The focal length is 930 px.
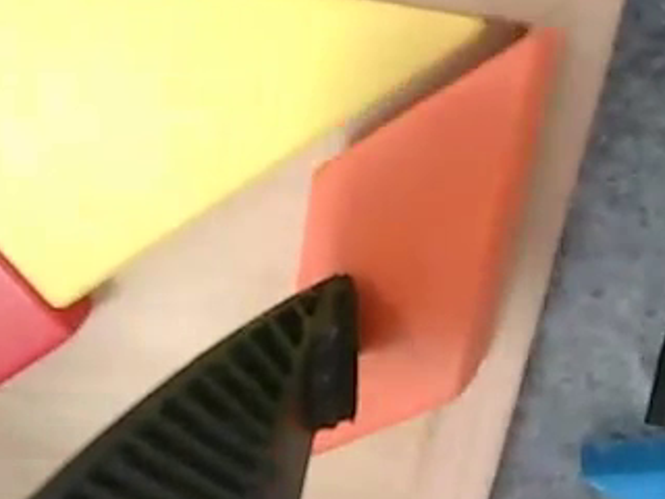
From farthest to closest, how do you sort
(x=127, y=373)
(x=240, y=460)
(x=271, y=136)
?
(x=127, y=373), (x=271, y=136), (x=240, y=460)

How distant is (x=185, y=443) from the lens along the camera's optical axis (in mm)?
96

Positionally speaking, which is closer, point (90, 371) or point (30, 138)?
point (30, 138)

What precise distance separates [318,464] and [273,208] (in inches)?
1.68

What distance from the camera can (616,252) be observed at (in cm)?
12.7

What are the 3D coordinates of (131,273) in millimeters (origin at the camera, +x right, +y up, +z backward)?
(-27, -3, -134)

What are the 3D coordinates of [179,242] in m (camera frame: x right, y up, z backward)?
(-0.021, 0.001, -0.131)

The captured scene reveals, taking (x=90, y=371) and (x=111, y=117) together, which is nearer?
(x=111, y=117)

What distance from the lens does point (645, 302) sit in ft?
0.43

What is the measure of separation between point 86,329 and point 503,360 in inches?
2.33

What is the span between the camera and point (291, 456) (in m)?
0.10

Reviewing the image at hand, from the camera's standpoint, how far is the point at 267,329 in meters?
0.11

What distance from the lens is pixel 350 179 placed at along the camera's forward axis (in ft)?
0.39

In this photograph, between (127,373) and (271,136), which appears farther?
(127,373)

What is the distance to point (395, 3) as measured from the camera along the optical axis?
10.6 centimetres

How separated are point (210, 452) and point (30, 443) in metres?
0.07

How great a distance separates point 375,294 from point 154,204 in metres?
0.03

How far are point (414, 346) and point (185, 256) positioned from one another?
0.03 m

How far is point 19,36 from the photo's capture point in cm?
11.4

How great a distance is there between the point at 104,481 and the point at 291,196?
47 mm

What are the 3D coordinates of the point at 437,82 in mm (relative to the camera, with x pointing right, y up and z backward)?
(13, 21, -114)

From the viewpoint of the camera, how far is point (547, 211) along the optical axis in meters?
0.12

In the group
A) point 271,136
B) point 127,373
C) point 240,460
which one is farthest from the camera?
point 127,373
